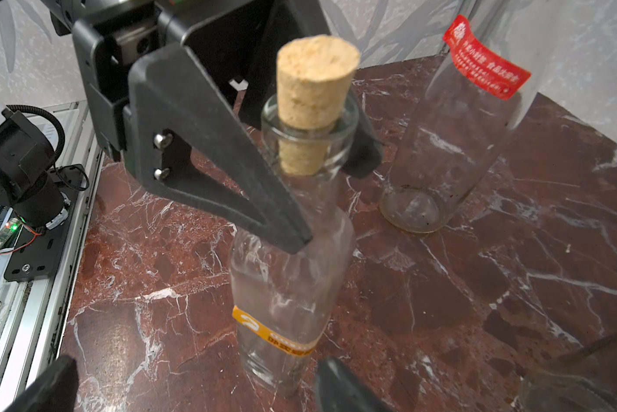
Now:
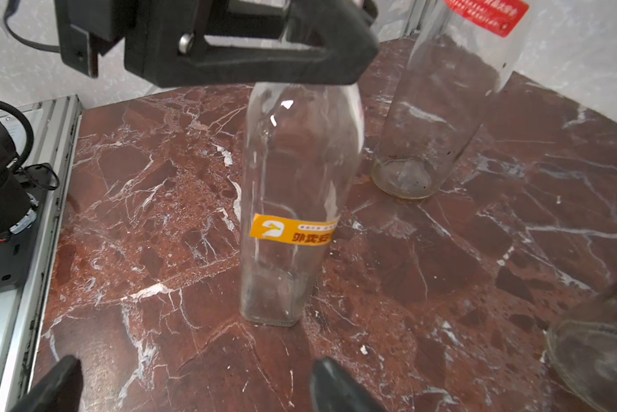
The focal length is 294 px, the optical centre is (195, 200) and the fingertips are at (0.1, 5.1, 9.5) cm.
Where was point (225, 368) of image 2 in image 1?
[218, 371]
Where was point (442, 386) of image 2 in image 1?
out of view
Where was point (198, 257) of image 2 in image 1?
[206, 267]
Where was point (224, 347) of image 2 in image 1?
[219, 352]
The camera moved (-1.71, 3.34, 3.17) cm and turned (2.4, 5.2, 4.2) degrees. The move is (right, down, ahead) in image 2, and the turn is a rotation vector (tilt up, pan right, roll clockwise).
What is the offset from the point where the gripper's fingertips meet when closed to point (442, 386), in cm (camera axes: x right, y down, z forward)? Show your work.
Same point in image 1: out of view, so can't triangulate
Estimated depth: about 22.0 cm
Right of the camera: about 18.6 cm
Down from the camera: about 13.0 cm
Offset = (right, down, depth) - fingertips = (18.6, 13.0, 22.0) - (0.1, 5.1, 9.5) = (18.5, 7.9, 12.5) cm
Between the fingers? no
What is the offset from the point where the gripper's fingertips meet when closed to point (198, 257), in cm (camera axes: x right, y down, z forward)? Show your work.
Same point in image 1: (206, 267)
Lens distortion: small
Corrected for the turn = (206, 267) rotated by (-2.4, -5.2, -4.2) degrees = (185, 280)
Disparity in y = 280 - 257 = 23 px
Pixels from centre = 280 - 200 = 80 px
Depth = (focal length * move down - pixels from centre * move ahead) / disparity = (294 * 3.34 - 80 * 3.17) / 23 = (981.96 - 253.6) / 23 = 728.36 / 23 = 31.7 cm
Right of the camera: about 0.4 cm
Down from the camera: about 5.7 cm
Offset = (right, down, depth) - fingertips = (0.4, 5.7, 31.7) - (0.1, 5.1, 9.5) = (0.3, 0.6, 22.2) cm
Between the fingers? no
